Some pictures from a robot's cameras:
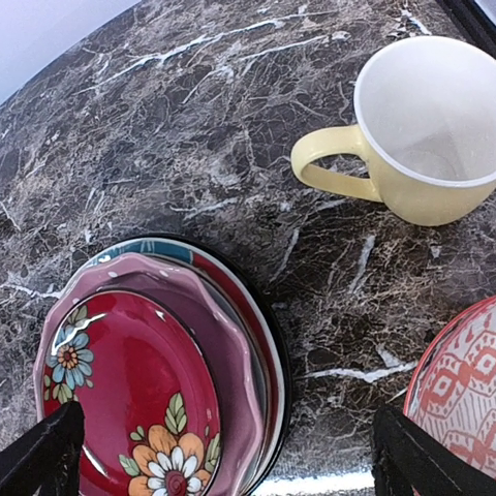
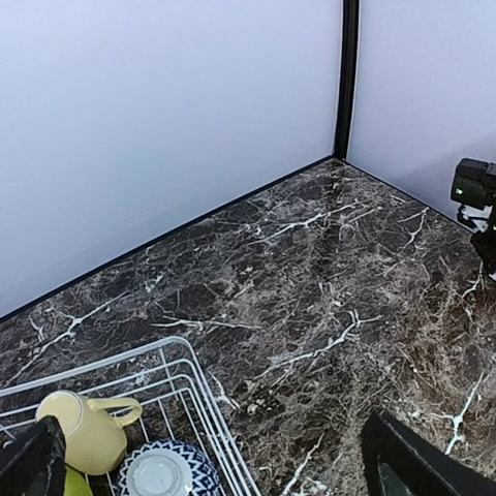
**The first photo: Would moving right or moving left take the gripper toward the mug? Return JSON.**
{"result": "right"}

